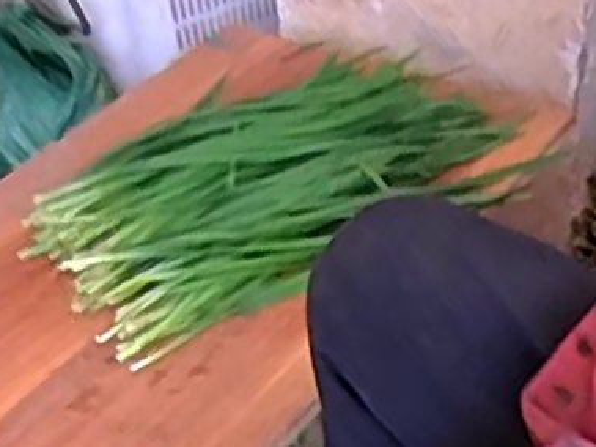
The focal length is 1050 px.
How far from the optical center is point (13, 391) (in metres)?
0.69

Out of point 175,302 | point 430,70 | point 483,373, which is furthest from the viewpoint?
point 430,70

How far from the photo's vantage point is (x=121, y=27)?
3.828 ft

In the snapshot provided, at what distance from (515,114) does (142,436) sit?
429mm

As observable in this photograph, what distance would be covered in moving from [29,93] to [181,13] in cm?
19.5

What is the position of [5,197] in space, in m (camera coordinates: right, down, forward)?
(-0.223, -0.019, 0.819)

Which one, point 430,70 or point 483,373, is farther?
point 430,70

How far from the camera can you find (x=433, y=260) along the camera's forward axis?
1.685 ft

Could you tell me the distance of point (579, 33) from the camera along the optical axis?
2.998 ft

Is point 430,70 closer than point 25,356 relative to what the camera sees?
No

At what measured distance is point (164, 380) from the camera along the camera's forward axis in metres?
0.68

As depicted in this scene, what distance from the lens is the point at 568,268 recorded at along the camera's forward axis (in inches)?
20.07

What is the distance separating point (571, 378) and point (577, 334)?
0.02 metres

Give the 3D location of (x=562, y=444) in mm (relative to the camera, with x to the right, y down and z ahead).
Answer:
(87, 72, 335)

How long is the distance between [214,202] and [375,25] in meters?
0.41

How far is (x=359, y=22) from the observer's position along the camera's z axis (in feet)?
3.55

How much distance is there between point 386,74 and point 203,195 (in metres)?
0.23

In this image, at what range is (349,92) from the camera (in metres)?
0.85

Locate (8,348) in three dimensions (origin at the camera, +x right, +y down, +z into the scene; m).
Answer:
(-0.198, 0.087, 0.727)

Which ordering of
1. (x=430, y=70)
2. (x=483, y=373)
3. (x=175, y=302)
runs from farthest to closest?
(x=430, y=70) → (x=175, y=302) → (x=483, y=373)

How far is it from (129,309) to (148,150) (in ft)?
0.47

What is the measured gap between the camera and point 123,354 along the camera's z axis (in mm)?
698
